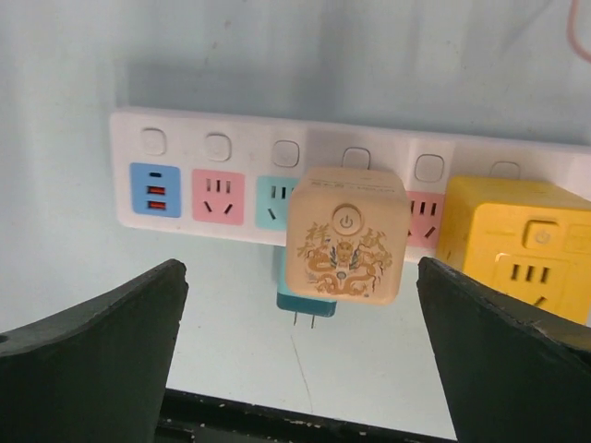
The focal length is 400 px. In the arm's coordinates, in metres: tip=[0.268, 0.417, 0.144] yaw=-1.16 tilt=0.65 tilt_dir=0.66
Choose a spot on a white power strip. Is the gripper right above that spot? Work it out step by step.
White power strip: at (211, 168)
Spot straight below the gripper: (317, 238)
Offset right in the image: about -0.075 m
Offset up in the image: about 0.025 m
Image right, in the arm's axes = (cos(yaw), sin(yaw)) = (cos(-1.16), sin(-1.16)) = (0.399, -0.917)
Image up, in the arm's axes = (-sin(yaw), cos(yaw)) = (0.917, 0.399)
Move = offset right * image right + offset up * image up = -0.075 * (0.399, -0.917) + 0.025 * (0.917, 0.399) = (-0.007, 0.079) m
Goal = tip + move = (0.268, 0.417) + (-0.007, 0.079) = (0.261, 0.496) m
Length of the move = sqrt((-0.007)^2 + 0.079^2) = 0.079 m
Lined up (within 0.02 m)? 0.079 >= 0.02, so no
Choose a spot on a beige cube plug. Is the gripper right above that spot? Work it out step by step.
Beige cube plug: at (349, 207)
Spot straight below the gripper: (317, 238)
Offset right in the image: about 0.015 m
Offset up in the image: about 0.016 m
Image right, in the arm's axes = (cos(yaw), sin(yaw)) = (cos(-1.16), sin(-1.16)) = (0.399, -0.917)
Image up, in the arm's axes = (-sin(yaw), cos(yaw)) = (0.917, 0.399)
Move = offset right * image right + offset up * image up = 0.015 * (0.399, -0.917) + 0.016 * (0.917, 0.399) = (0.021, -0.007) m
Goal = tip + move = (0.268, 0.417) + (0.021, -0.007) = (0.289, 0.410) m
Length of the move = sqrt(0.021^2 + (-0.007)^2) = 0.022 m
Lined up (within 0.02 m)? 0.022 >= 0.02, so no
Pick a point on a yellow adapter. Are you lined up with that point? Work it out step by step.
Yellow adapter: at (525, 234)
Spot straight below the gripper: (317, 238)
Offset right in the image: about 0.091 m
Offset up in the image: about 0.006 m
Image right, in the arm's axes = (cos(yaw), sin(yaw)) = (cos(-1.16), sin(-1.16)) = (0.399, -0.917)
Image up, in the arm's axes = (-sin(yaw), cos(yaw)) = (0.917, 0.399)
Move = offset right * image right + offset up * image up = 0.091 * (0.399, -0.917) + 0.006 * (0.917, 0.399) = (0.042, -0.081) m
Goal = tip + move = (0.268, 0.417) + (0.042, -0.081) = (0.310, 0.336) m
Length of the move = sqrt(0.042^2 + (-0.081)^2) = 0.091 m
Lined up (within 0.02 m)? 0.091 >= 0.02, so no
